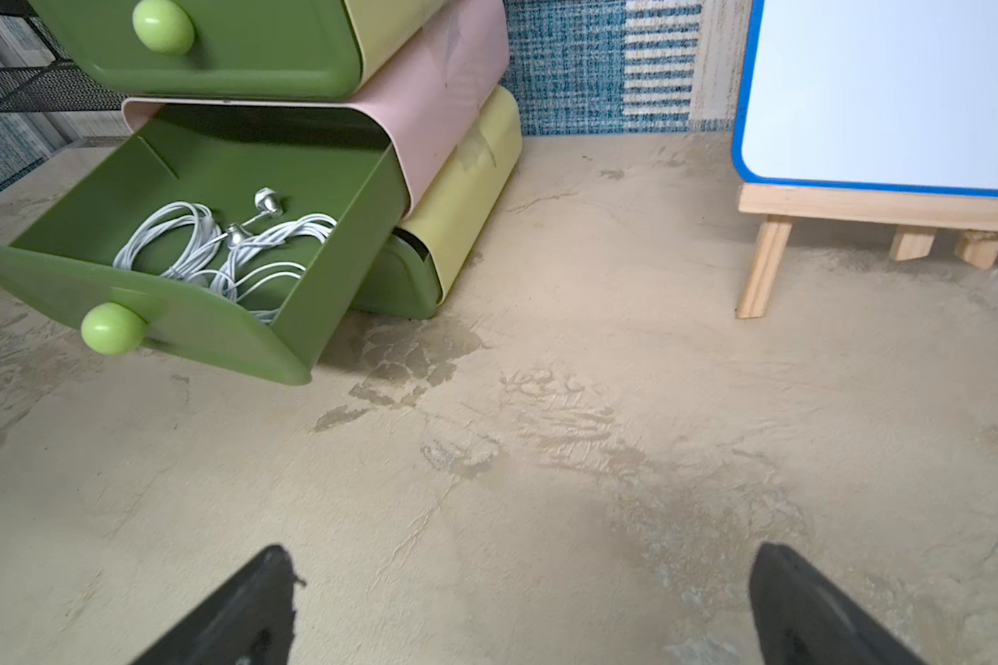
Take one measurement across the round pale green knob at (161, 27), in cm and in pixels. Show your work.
Actual span ~ 2.5 cm
Opposite edges: (144, 45), (181, 8)
Apparent span = sqrt((181 - 144)**2 + (45 - 8)**2) = 52 px
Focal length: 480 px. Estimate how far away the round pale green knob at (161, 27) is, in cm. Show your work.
Distance from the camera = focal length * actual span / apparent span = 480 * 2.5 / 52 = 23.1 cm
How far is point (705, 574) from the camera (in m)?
0.224
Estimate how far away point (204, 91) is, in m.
0.272
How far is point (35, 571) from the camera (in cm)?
26.3
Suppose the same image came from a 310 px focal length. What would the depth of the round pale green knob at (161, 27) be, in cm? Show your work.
Distance from the camera = focal length * actual span / apparent span = 310 * 2.5 / 52 = 14.9 cm
